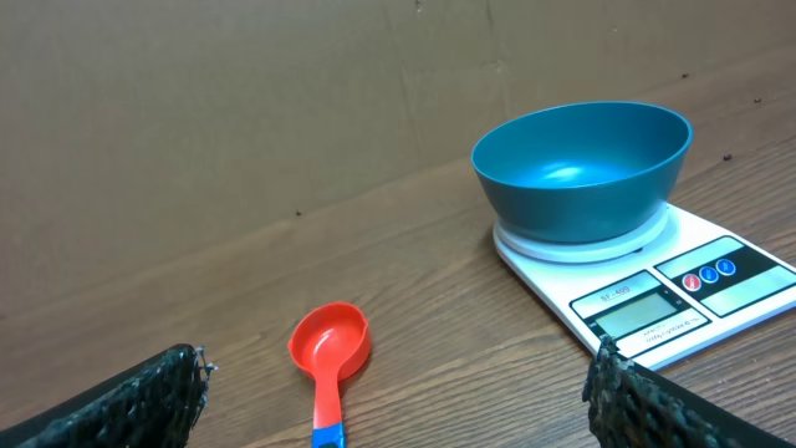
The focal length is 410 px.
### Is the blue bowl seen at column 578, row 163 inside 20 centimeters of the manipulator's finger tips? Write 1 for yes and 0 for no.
0

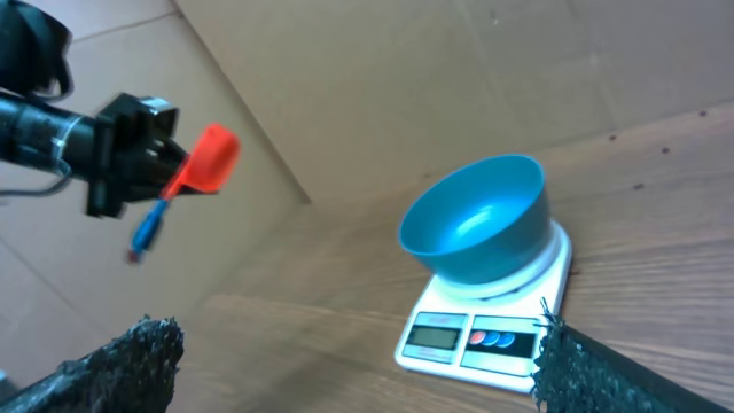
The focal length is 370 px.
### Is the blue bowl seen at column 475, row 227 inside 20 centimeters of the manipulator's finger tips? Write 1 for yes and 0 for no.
0

